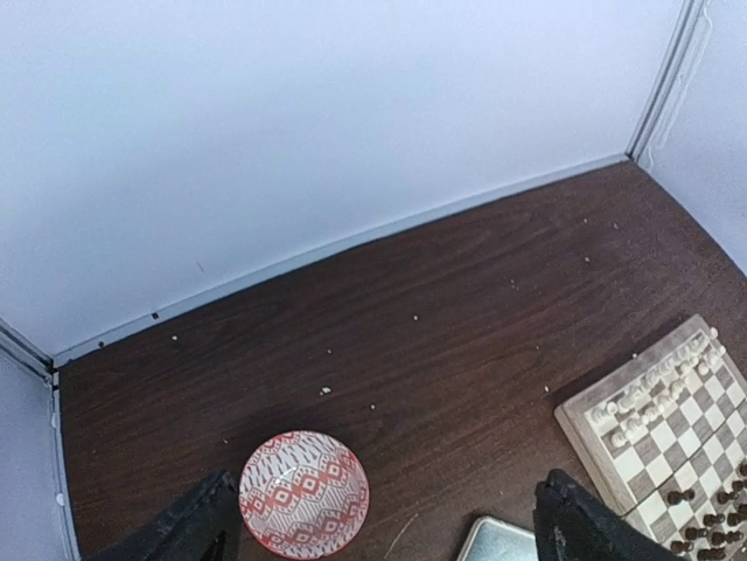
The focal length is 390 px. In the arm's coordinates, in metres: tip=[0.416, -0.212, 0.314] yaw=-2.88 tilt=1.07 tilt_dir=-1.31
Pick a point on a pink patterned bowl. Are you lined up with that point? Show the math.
Pink patterned bowl: at (305, 484)
Going straight down, the gripper lands at: (386, 533)
Offset right in the image ~ -0.081 m
Offset up in the image ~ 0.046 m
Image right, in the arm's axes = (cos(yaw), sin(yaw)) = (cos(-2.88), sin(-2.88)) = (-0.966, -0.259)
Image up, in the arm's axes = (-sin(yaw), cos(yaw)) = (0.259, -0.966)
Move = offset right * image right + offset up * image up = -0.081 * (-0.966, -0.259) + 0.046 * (0.259, -0.966) = (0.090, -0.023) m
New position = tip + move = (0.416, -0.212) + (0.090, -0.023) = (0.506, -0.235) m
Distance to move = sqrt(0.090**2 + (-0.023)**2) = 0.093 m
Lined up (within 0.02 m)? 0.093 >= 0.02, so no
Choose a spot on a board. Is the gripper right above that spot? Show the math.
Board: at (678, 433)
Going straight down, the gripper lands at: (386, 533)
Offset right in the image ~ 0.342 m
Offset up in the image ~ 0.069 m
Image right, in the arm's axes = (cos(yaw), sin(yaw)) = (cos(-2.88), sin(-2.88)) = (-0.966, -0.259)
Image up, in the arm's axes = (-sin(yaw), cos(yaw)) = (0.259, -0.966)
Move = offset right * image right + offset up * image up = 0.342 * (-0.966, -0.259) + 0.069 * (0.259, -0.966) = (-0.313, -0.155) m
New position = tip + move = (0.416, -0.212) + (-0.313, -0.155) = (0.103, -0.367) m
Distance to move = sqrt((-0.313)**2 + (-0.155)**2) = 0.349 m
Lined up (within 0.02 m)? 0.349 >= 0.02, so no
